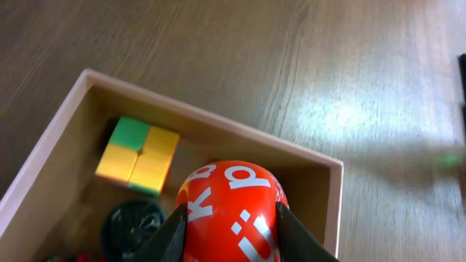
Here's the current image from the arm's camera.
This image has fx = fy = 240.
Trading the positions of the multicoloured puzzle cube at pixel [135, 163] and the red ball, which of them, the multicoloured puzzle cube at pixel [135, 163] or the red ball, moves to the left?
The red ball.

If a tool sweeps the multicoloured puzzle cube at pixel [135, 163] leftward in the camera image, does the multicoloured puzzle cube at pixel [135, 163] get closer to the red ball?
No.

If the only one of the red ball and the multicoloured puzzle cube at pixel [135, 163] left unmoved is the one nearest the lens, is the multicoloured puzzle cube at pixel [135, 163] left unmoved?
No.

